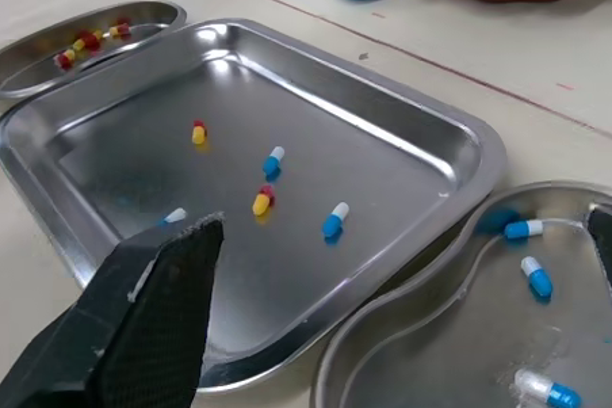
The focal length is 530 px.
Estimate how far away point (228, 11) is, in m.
0.51
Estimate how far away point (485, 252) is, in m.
0.25
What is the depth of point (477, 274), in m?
0.24
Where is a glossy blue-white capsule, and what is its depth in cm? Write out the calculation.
Pixel: (532, 384)
Opposite edges: (514, 376), (579, 405)
Size in the image = √((579 − 514)² + (405 − 376)²) = 71 px
Actual size ≈ 2.5 cm
Distance from the camera = focal length × actual size / size in the image = 530 × 2.5 / 71 = 18.7 cm
